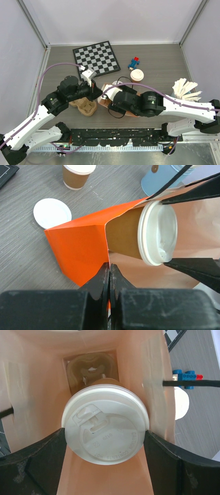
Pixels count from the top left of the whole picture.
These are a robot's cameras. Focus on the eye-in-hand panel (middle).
Q1. Could you estimate how far the pale blue tumbler at [162, 179] is from the fingertips of the gripper? Roughly is fine.
A1. roughly 439 millimetres

Q2. Given the gripper's current pointing direction, how far ahead of the fingertips is the loose white lid at [52, 213]? Roughly is fine.
A2. roughly 237 millimetres

Q3. Estimate how far the cup at [124, 239] sits to the left or right of the gripper tips. Roughly is fine.
A3. 20 millimetres right

Q4. Is the orange paper bag at [79, 247] positioned to the left or right of the gripper in this frame?
A4. left

